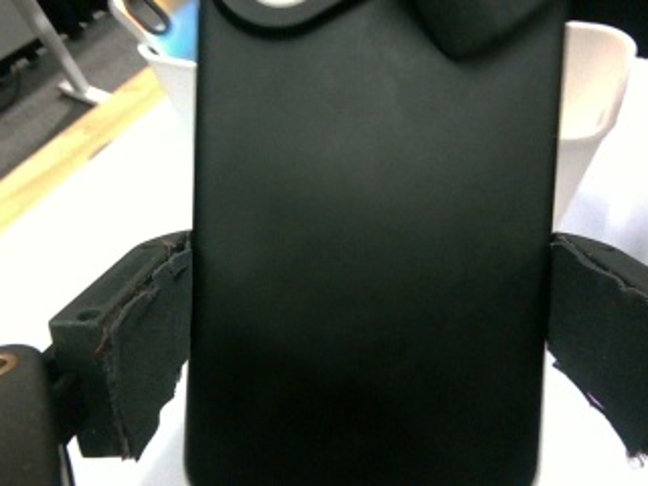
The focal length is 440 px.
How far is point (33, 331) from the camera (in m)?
0.27
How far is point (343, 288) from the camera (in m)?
0.09
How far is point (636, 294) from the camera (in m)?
0.07
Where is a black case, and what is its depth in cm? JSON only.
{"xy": [373, 171], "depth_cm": 9.0}
